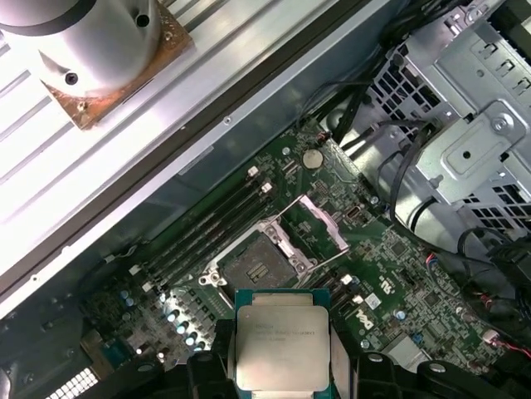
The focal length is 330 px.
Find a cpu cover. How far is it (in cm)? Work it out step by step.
Location: (329, 224)
Opposite edges: (304, 195), (347, 247)
Size in pixels = √((347 − 304)² + (247 − 195)²) = 67 px
Physical size ≈ 6.5 cm
Distance = focal length × physical size / size in pixels = 330 × 6.5 / 67 = 32.0 cm
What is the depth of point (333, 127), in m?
0.351
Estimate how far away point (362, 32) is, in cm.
24.4
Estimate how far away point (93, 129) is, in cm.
35.9
